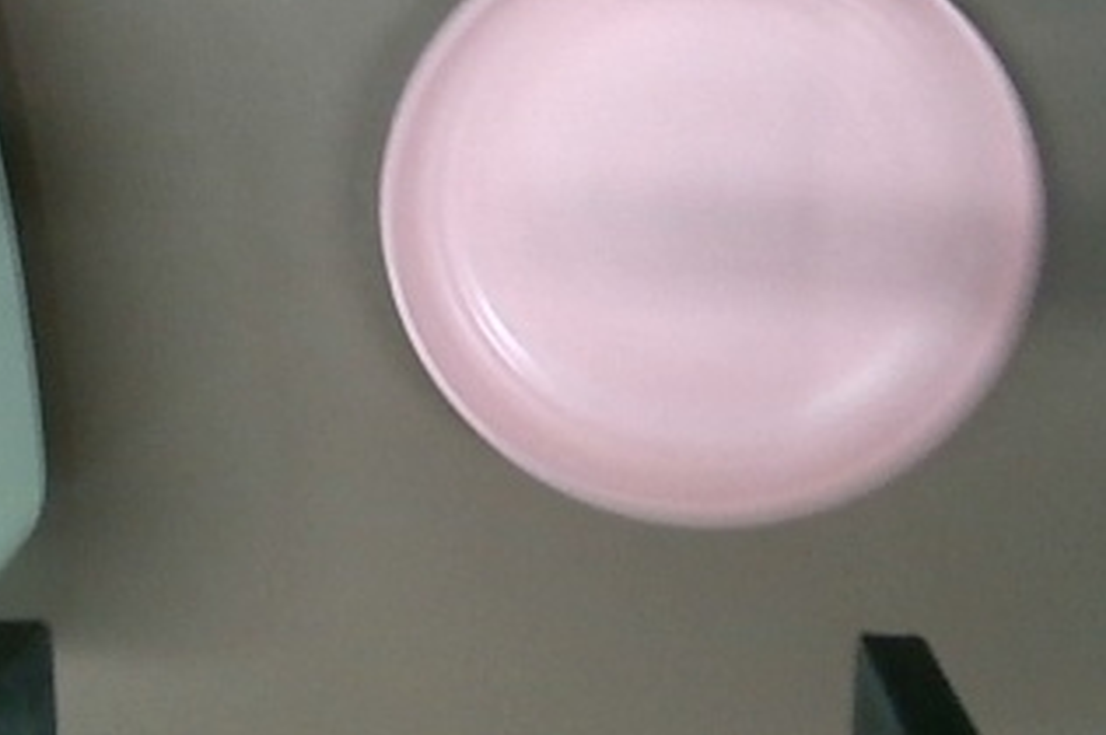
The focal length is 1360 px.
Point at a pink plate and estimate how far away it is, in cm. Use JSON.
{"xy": [715, 204], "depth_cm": 43.1}
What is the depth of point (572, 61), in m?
0.421
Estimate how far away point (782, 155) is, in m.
0.424
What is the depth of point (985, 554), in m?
0.465
